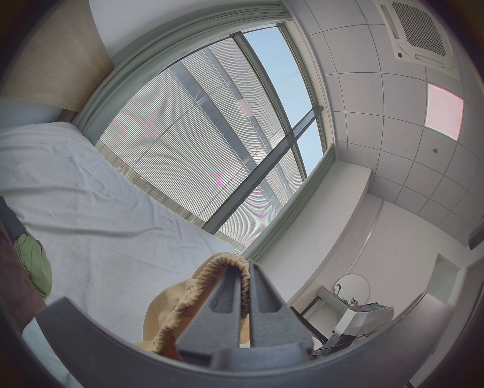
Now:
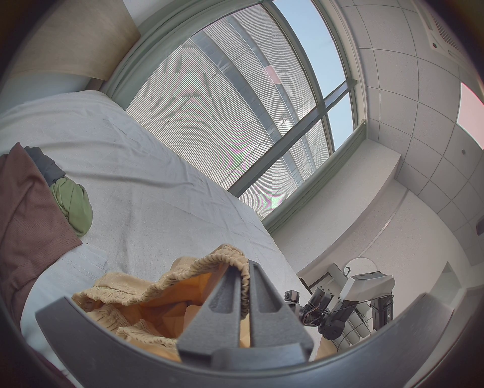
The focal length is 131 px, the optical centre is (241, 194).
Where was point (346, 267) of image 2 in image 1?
[336, 284]
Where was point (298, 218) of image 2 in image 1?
[280, 246]
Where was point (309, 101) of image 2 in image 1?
[279, 132]
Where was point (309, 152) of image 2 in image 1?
[284, 178]
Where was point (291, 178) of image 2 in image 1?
[269, 204]
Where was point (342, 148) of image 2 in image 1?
[314, 172]
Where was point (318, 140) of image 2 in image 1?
[291, 167]
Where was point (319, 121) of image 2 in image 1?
[290, 150]
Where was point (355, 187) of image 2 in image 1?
[333, 207]
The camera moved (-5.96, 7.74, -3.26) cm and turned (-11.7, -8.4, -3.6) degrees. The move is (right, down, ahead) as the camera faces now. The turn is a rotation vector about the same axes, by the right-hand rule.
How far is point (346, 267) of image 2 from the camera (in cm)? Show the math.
Match in image 1: (336, 284)
Lens distortion: too large to triangulate
Depth ≈ 173.9 cm
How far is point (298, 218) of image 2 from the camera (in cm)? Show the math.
Match in image 1: (280, 246)
Lens distortion: small
Corrected for the turn = (280, 246) rotated by (11.7, 8.4, 3.6) degrees = (296, 222)
Disparity in y = 222 - 218 = 4 px, too small to triangulate
Depth ≈ 203.5 cm
